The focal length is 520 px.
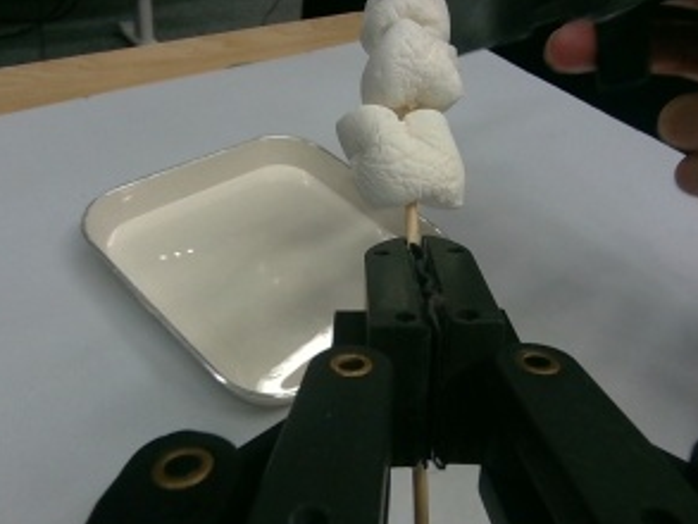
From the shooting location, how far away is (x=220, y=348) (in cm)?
23.1

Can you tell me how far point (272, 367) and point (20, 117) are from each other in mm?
237

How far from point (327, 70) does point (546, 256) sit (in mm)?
252

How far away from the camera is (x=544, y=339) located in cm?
27.2

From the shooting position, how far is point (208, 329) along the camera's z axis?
0.237 metres

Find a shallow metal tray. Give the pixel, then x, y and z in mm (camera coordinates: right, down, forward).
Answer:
(253, 265), at (-49, 2, 270)

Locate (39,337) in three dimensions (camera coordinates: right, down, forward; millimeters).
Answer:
(-131, 32, 221)

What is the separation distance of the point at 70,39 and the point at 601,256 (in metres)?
1.852

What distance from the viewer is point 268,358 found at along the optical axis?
232 millimetres

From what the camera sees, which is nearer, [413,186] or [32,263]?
[413,186]

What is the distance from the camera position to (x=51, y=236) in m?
0.261

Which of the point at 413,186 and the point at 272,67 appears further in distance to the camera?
the point at 272,67

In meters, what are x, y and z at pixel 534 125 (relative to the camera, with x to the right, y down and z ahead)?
(0.165, -0.121, 0.453)

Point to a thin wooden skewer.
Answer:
[410,222]

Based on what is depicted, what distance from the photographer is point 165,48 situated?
1.542ft

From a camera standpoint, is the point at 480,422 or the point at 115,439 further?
the point at 115,439

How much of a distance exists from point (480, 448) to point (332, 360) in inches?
1.07

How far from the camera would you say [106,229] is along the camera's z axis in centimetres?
26.1

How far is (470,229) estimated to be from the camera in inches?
12.98
